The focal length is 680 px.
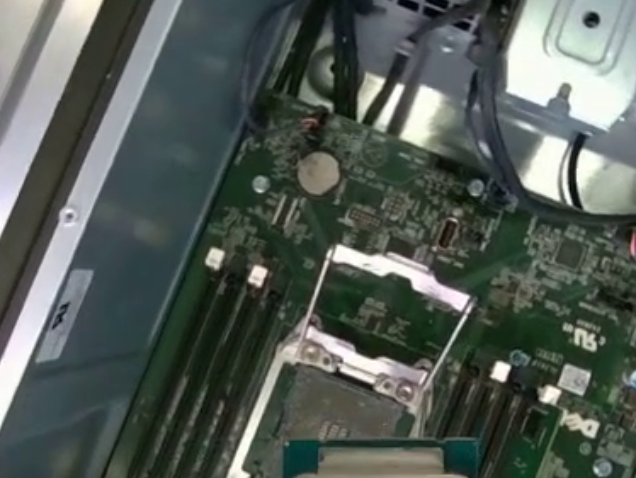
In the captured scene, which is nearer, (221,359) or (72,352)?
(72,352)

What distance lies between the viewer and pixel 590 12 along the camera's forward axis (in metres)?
0.238

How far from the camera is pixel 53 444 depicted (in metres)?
0.241

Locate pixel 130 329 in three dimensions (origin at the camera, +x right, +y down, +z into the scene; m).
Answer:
(-0.075, 0.036, 0.273)

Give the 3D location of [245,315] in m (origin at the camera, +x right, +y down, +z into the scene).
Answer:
(-0.033, 0.035, 0.312)

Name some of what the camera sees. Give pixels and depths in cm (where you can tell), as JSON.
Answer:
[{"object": "green board", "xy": [601, 405], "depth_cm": 30.3}, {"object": "cpu cover", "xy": [400, 273]}]

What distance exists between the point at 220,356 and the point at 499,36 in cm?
18.2

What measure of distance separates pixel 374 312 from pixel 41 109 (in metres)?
0.200

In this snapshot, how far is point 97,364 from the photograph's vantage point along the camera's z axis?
0.829ft

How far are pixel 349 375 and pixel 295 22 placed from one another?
0.176m

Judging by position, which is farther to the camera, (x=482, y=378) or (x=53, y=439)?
(x=482, y=378)

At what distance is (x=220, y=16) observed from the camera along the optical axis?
0.780 ft

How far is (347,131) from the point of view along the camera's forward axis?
0.321 metres

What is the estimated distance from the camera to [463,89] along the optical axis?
334mm

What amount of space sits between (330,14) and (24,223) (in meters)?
0.220

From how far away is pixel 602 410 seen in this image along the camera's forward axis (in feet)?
0.993

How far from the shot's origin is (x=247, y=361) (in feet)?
1.015
